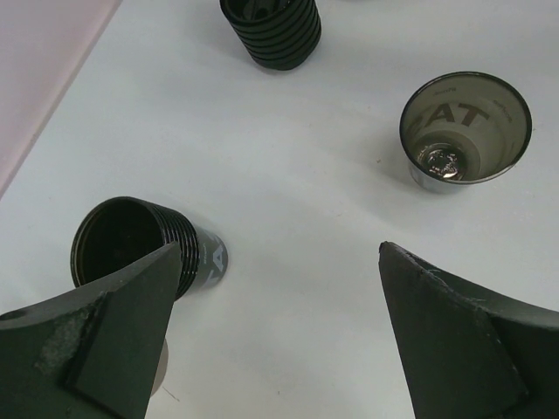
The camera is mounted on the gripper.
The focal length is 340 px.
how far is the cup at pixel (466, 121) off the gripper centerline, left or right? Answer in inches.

6.7 inches right

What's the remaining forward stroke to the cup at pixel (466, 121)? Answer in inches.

7.0 inches

